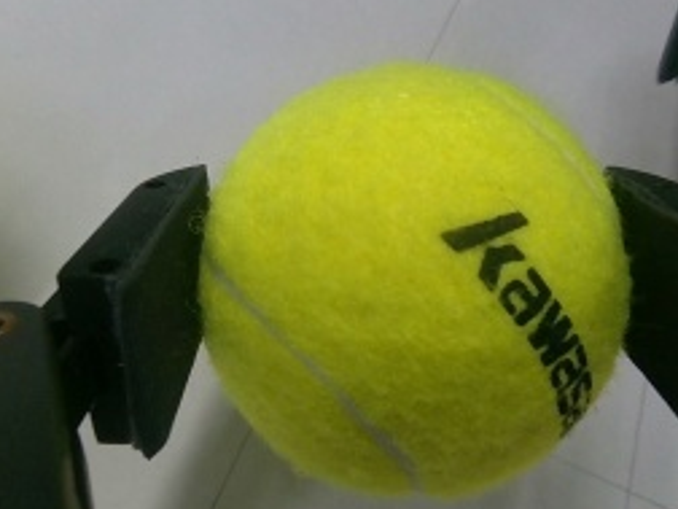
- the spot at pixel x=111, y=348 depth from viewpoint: 3 inches.
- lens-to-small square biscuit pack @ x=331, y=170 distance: Not in frame.
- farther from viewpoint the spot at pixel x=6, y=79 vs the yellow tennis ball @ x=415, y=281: The spot at pixel x=6, y=79.
